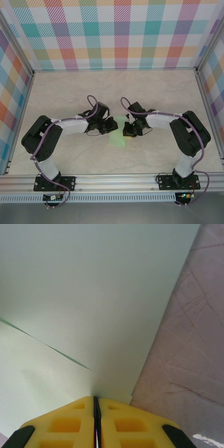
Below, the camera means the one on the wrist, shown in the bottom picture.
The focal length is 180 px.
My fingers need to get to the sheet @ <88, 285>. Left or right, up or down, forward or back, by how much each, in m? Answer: 0.004 m left; 0.059 m up; 0.002 m forward.
